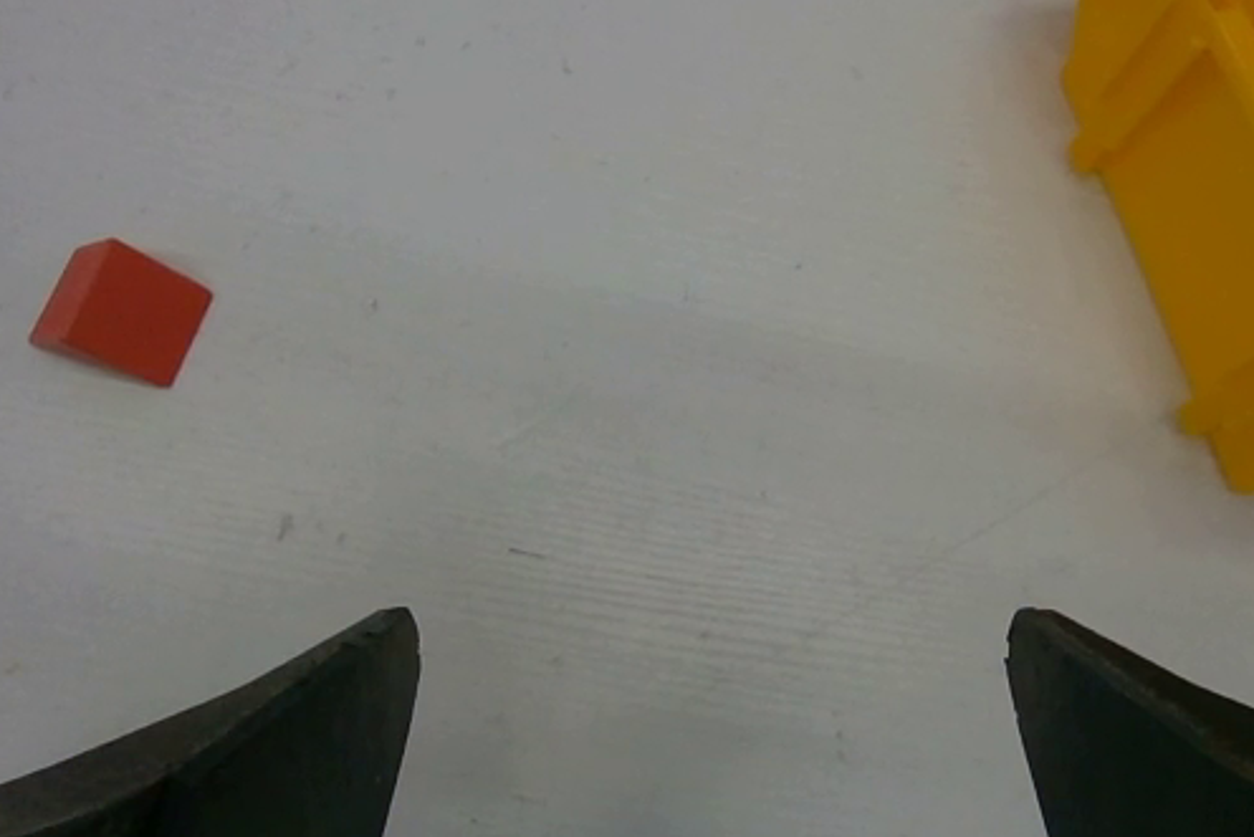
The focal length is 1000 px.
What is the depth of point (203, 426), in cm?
25.6
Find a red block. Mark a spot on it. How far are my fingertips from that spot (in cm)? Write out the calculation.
Where the fingertips would meet: at (721, 611), depth ≈ 14.9 cm
Red block: at (125, 309), depth ≈ 24.6 cm
Ahead = object depth - fingertip depth = 24.6 - 14.9 = 9.7 cm
Right of the fingertips ≈ -15.0 cm
Down from the fingertips ≈ -6.3 cm
Straight-line distance = √(ahead² + right² + down²) = √(9.7² + (-15.0)² + (-6.3)²) = 18.9 cm
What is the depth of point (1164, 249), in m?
0.281
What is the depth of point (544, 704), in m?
0.251
